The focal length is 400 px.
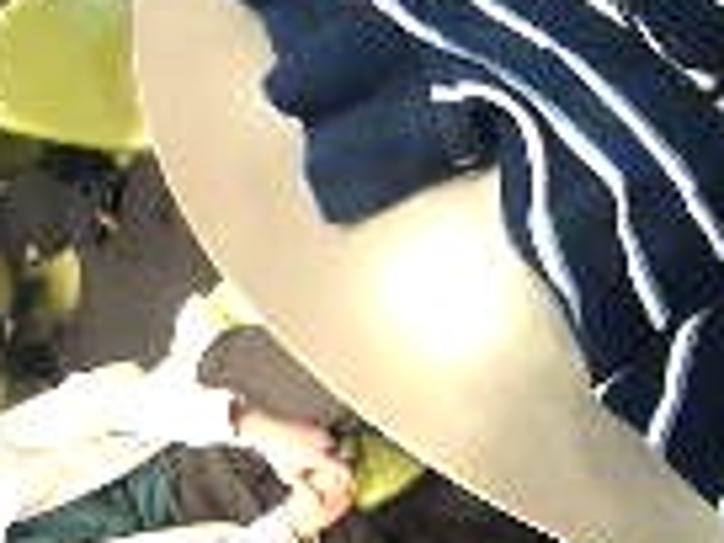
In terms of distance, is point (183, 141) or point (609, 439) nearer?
point (609, 439)

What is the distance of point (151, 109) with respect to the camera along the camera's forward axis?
0.320 m

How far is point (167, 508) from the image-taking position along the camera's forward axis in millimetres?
521

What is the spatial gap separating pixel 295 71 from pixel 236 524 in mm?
634

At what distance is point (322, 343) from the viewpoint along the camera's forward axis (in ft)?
0.721

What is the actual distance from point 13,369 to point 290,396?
3363 millimetres

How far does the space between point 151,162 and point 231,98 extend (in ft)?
5.821

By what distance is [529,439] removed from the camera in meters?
0.158

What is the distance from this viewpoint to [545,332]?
0.159 metres

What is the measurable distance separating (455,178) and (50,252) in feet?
10.728

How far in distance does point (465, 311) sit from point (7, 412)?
72.8cm

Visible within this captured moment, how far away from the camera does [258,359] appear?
0.576 m

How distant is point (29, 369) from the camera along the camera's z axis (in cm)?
255.8

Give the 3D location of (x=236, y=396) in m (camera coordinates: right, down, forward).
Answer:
(-0.181, 0.172, 0.536)

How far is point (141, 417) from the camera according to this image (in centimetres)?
52.9

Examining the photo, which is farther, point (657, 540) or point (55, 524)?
point (55, 524)

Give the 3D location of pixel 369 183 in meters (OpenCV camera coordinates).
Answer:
(0.004, -0.040, 0.188)

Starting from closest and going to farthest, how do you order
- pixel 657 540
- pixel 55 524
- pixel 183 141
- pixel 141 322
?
pixel 657 540 < pixel 183 141 < pixel 55 524 < pixel 141 322

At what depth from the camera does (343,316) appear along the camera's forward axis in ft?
0.698

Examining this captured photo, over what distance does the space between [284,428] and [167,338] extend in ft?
4.661

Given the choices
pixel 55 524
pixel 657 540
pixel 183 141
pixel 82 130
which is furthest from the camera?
pixel 82 130

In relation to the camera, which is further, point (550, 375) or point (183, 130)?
point (183, 130)

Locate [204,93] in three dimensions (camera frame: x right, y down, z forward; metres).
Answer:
(-0.106, -0.135, 0.280)
